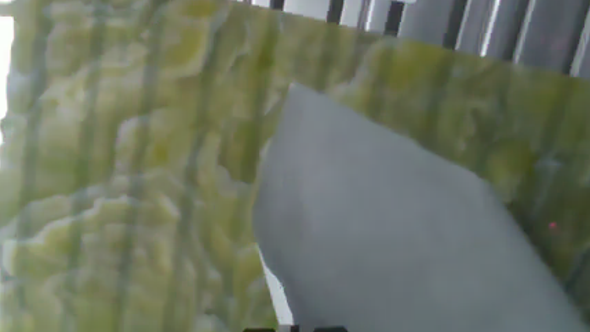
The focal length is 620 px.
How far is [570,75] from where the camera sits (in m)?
0.405

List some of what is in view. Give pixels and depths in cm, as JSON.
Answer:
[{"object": "sheet", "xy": [415, 254], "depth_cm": 37.0}]

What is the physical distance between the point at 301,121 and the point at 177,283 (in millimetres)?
156

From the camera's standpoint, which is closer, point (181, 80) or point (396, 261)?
point (396, 261)

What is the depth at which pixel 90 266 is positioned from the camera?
46.9 cm

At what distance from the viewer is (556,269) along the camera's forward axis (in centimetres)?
43.8

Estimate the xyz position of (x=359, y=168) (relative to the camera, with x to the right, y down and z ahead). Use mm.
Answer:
(41, 2, 397)

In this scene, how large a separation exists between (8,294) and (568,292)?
0.414m

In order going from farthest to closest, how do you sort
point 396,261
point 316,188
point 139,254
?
point 139,254 > point 316,188 > point 396,261

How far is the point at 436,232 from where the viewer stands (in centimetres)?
37.8

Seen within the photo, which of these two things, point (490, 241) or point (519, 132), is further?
point (519, 132)

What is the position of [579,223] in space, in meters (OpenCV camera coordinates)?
(0.196, 0.040, 0.428)

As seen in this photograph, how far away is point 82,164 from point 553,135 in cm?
32.7

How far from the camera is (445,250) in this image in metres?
0.373

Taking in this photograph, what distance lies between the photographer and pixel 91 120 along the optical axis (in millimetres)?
440

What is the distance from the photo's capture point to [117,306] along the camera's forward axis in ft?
1.560

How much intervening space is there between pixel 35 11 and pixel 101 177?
4.72 inches

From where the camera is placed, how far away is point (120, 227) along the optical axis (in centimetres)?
45.9
